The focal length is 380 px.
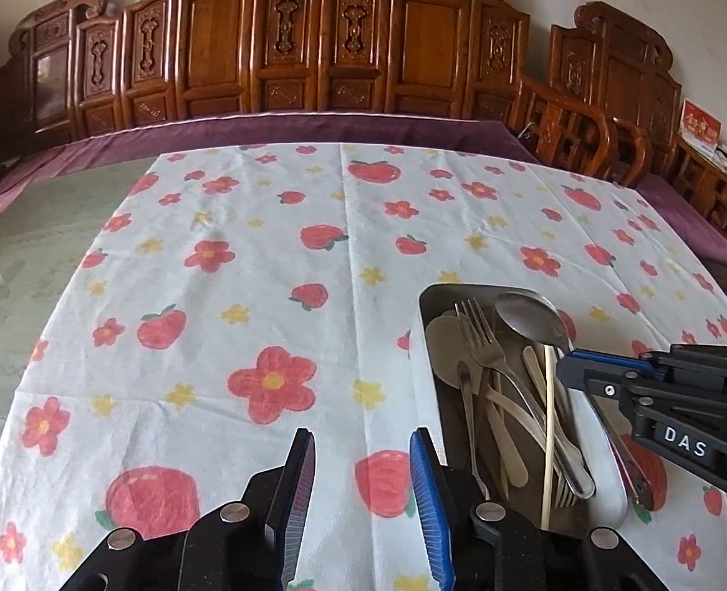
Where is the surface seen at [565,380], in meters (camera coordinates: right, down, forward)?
(0.114, 0.045, 0.190)

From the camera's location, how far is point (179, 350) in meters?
0.30

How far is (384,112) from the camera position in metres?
1.19

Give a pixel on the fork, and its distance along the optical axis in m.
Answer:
(480,335), 0.293 m

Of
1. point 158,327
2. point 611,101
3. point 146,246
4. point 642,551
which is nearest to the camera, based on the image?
point 642,551

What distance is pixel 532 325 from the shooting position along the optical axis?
20.9 cm

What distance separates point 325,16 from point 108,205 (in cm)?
97.0

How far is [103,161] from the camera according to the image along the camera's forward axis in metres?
0.89

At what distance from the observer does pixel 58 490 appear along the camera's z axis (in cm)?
19.5

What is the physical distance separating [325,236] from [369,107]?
94.5 cm

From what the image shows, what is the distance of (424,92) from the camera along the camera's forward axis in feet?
3.80

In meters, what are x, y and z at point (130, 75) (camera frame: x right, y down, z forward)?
(-0.813, -0.817, 1.016)

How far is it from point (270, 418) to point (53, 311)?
29.2 centimetres

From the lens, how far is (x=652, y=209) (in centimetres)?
65.8

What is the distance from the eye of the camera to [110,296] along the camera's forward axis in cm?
34.4

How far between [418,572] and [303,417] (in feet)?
0.45

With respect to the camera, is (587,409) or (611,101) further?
(611,101)

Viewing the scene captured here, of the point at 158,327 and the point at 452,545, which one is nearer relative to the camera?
the point at 452,545
